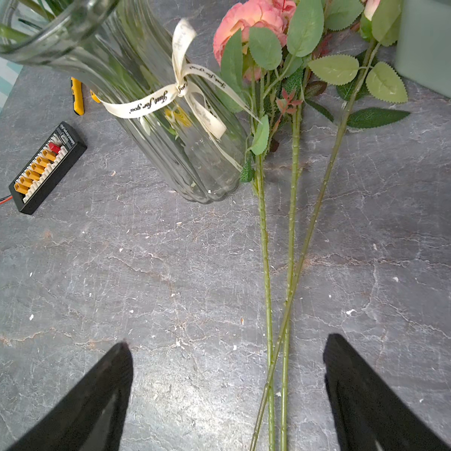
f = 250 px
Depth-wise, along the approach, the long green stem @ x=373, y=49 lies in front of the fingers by 26 centimetres.
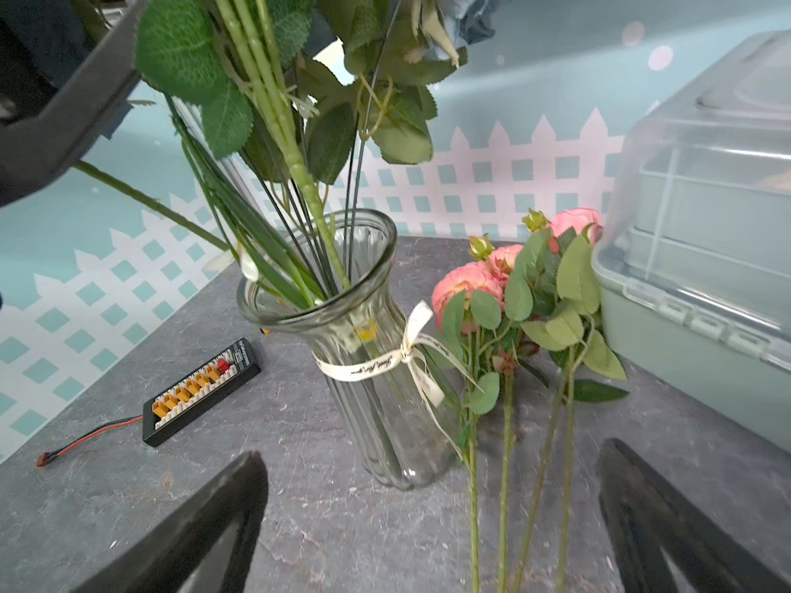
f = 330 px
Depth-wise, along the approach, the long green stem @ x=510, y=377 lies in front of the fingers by 20 centimetres.
